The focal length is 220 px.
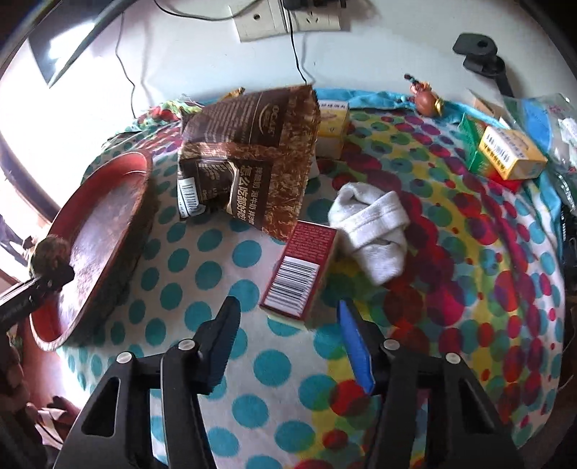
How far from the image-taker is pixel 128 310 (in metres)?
0.162

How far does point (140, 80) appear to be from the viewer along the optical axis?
31.8 cm

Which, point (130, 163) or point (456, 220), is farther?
point (130, 163)

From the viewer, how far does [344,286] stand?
0.146m

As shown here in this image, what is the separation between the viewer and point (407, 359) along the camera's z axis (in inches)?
2.50

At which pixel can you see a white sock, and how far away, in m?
(375,227), 0.132 m

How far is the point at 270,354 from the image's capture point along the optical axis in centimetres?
13.0

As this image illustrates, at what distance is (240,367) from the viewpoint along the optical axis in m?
0.128

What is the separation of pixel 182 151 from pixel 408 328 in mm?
206

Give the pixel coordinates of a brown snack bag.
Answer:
[249,158]

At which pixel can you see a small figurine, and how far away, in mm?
(426, 99), 221 mm

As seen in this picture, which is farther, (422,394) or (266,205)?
(266,205)

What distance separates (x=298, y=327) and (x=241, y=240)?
0.087m

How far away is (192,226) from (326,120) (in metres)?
0.177

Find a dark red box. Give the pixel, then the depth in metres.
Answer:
(299, 269), 0.128 metres

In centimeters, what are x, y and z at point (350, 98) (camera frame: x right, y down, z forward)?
(9.7, -23.0, 28.9)

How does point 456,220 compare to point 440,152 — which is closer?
point 456,220

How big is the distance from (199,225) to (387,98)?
331 millimetres

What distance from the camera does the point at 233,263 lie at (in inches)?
6.71

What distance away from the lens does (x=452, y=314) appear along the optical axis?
0.390ft

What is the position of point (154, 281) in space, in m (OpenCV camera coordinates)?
(-0.125, 0.037, 0.174)

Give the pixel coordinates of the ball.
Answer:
(50, 254)
